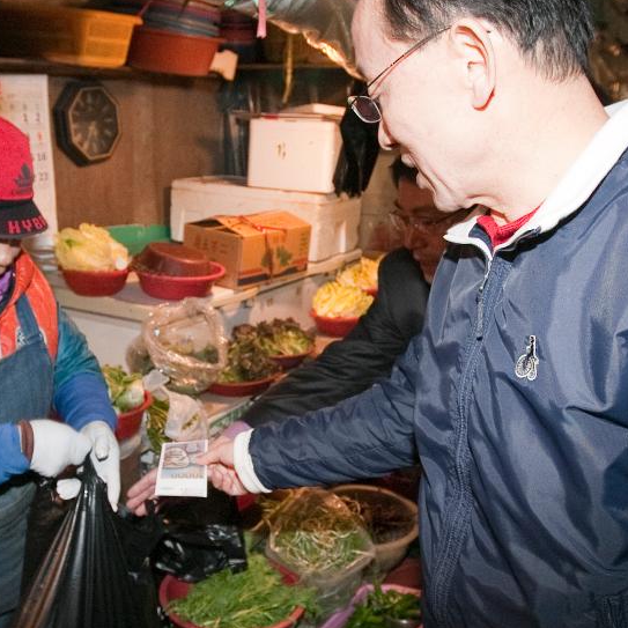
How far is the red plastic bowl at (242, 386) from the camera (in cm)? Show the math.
Edges: (209, 388), (277, 380)
Real size ≈ 34.0 cm
Apparent size = sqrt((277 - 209)^2 + (388 - 380)^2) = 68 px
Focal length ≈ 710 px
Distance = focal length * real size / apparent size = 710 * 34.0 / 68 = 355.0 cm
